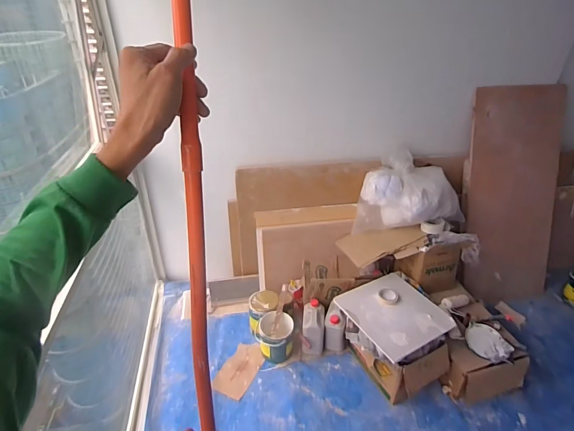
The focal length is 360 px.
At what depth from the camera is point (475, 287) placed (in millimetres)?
2243

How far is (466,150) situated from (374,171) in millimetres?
614

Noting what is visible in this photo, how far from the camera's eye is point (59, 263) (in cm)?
35.4

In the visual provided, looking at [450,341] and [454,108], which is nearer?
[450,341]

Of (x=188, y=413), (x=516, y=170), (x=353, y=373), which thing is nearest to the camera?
(x=188, y=413)

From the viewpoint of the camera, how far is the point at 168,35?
5.432 feet

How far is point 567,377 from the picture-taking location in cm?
186.4

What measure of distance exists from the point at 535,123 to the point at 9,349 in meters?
2.597

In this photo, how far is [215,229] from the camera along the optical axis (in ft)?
7.022

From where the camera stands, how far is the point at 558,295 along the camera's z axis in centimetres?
234.1

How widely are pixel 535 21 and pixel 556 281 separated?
1601 millimetres

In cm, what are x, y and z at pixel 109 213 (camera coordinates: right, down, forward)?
(-18.8, -0.2, 38.1)

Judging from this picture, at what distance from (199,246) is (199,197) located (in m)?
0.060

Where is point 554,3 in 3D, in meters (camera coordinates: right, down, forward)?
(1.408, -1.112, 1.890)

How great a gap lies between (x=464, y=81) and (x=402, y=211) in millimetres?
848

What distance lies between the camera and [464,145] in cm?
211.5

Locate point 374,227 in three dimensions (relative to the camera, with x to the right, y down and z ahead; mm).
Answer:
(508, 67, 2083)

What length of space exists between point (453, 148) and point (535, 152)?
553 mm

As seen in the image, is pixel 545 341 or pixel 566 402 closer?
pixel 566 402

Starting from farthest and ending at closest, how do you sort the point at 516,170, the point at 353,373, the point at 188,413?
the point at 516,170 → the point at 353,373 → the point at 188,413

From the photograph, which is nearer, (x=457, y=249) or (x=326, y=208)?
(x=457, y=249)

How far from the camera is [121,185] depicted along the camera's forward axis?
0.373m

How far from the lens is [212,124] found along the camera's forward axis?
182.8cm
